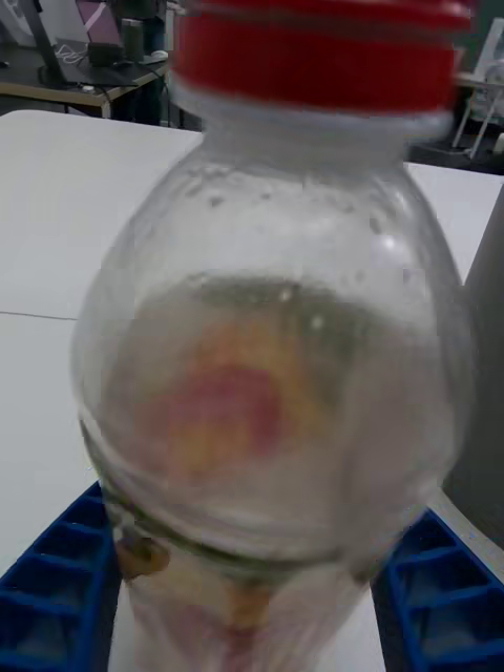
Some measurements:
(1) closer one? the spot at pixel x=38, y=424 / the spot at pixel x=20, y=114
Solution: the spot at pixel x=38, y=424
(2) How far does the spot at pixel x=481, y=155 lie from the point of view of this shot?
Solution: 3589 millimeters
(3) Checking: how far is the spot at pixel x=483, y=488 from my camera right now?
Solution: 207 millimeters
